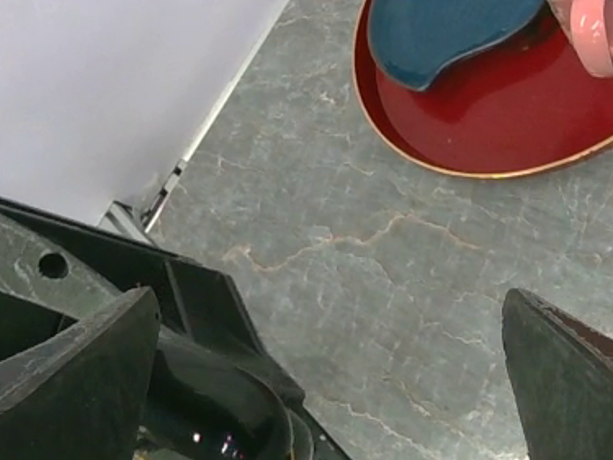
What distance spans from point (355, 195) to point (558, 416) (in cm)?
44.7

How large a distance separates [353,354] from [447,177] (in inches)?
6.21

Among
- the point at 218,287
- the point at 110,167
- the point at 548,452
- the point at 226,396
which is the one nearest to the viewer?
the point at 548,452

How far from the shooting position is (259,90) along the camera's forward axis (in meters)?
0.673

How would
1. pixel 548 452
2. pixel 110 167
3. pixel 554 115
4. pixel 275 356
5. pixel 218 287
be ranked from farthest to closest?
pixel 110 167 → pixel 275 356 → pixel 554 115 → pixel 218 287 → pixel 548 452

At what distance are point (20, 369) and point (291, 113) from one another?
55.1 cm

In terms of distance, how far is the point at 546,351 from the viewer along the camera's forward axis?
116mm

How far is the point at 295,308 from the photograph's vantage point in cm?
55.6

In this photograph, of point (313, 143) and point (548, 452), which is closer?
point (548, 452)

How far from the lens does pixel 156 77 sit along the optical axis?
0.727m

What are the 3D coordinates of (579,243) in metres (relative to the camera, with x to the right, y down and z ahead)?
(0.185, 0.009, 0.423)

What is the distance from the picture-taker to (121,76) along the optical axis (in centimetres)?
70.3

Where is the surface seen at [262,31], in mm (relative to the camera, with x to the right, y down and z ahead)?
(-50, -226, 728)

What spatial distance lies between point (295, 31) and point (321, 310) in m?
0.304

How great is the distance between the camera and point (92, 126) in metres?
0.710

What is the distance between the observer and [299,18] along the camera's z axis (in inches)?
26.37

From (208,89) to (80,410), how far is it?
70.0 cm

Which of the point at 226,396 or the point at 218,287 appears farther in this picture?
the point at 218,287

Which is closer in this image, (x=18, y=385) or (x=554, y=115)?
(x=18, y=385)

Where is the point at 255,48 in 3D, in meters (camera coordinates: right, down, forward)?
(-0.056, -0.202, 0.709)

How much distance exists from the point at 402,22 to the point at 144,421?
0.457 m

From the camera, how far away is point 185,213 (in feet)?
2.247

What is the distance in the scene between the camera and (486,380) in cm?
43.5
